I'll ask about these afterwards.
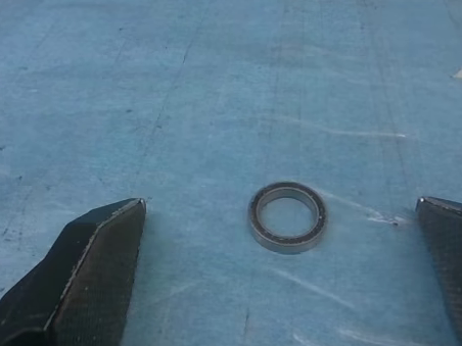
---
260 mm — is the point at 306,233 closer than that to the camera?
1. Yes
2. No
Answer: 1. Yes
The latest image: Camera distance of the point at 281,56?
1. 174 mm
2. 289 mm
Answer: 1. 174 mm
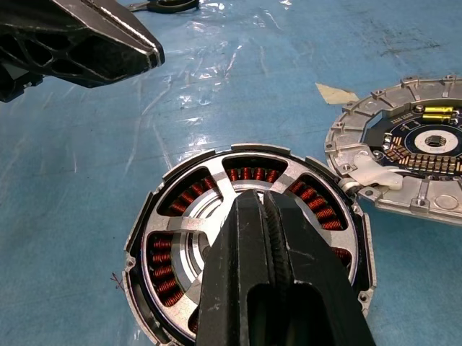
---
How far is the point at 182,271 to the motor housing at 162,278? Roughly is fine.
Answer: 8 mm
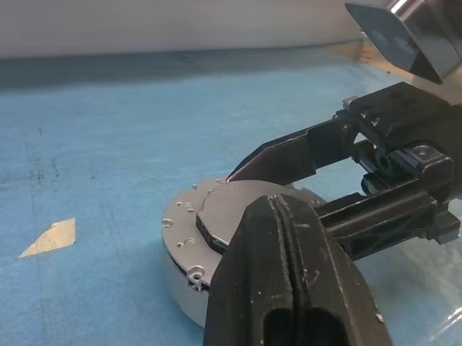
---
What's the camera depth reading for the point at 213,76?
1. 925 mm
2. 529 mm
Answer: 2. 529 mm
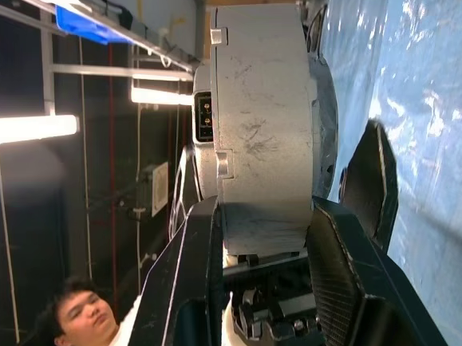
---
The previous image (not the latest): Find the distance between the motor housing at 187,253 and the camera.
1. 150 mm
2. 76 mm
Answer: 1. 150 mm
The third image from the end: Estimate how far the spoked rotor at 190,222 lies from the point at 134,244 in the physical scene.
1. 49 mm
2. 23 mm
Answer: 2. 23 mm
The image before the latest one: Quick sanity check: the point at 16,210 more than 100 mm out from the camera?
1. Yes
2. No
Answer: 1. Yes
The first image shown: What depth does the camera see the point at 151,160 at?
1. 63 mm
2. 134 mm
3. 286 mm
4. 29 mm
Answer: 2. 134 mm
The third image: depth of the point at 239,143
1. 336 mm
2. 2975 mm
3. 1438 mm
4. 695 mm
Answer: 1. 336 mm
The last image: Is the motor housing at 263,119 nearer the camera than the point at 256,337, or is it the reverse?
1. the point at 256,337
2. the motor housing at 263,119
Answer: 2. the motor housing at 263,119
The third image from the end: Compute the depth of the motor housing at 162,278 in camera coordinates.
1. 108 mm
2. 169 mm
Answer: 1. 108 mm
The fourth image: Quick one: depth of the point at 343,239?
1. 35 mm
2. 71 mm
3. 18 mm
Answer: 2. 71 mm
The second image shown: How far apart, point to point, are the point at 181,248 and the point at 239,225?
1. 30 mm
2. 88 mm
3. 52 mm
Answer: 3. 52 mm
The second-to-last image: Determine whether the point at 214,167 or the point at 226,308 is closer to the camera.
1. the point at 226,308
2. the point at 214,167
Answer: 1. the point at 226,308
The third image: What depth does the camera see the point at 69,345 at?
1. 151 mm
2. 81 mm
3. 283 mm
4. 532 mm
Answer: 1. 151 mm
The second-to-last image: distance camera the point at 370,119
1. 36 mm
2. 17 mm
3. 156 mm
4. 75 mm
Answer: 3. 156 mm
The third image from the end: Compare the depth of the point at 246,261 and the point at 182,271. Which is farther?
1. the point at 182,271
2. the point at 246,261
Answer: 1. the point at 182,271
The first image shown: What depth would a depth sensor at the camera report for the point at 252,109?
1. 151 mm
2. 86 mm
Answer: 1. 151 mm
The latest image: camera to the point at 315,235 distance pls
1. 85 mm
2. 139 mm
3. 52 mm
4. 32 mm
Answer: 1. 85 mm
